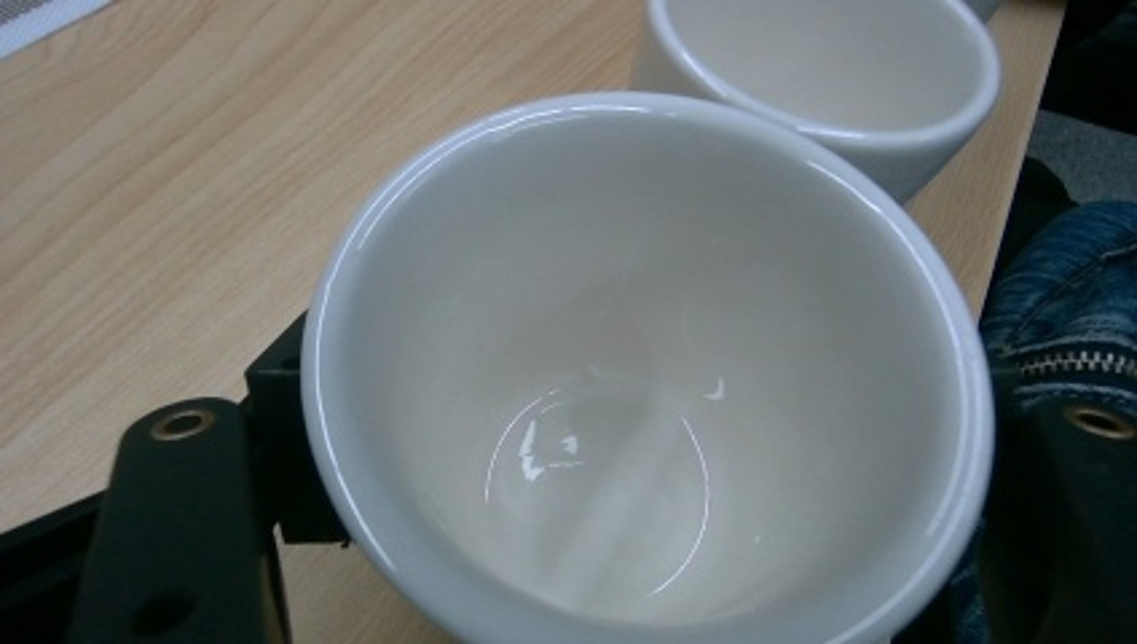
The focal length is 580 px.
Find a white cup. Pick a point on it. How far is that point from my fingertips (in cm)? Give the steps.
Where the fingertips would meet: pixel (594, 297), depth ~ 10.8 cm
White cup: pixel (658, 505), depth ~ 10.3 cm
Forward = object depth - fingertip depth = 10.3 - 10.8 = -0.5 cm
Right of the fingertips ~ 1.1 cm
Down from the fingertips ~ 3.7 cm
Total distance = sqrt(forward**2 + right**2 + down**2) = sqrt((-0.5)**2 + 1.1**2 + 3.7**2) = 3.9 cm
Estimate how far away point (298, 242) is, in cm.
15.4
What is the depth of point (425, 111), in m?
0.18
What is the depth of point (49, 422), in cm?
12.4
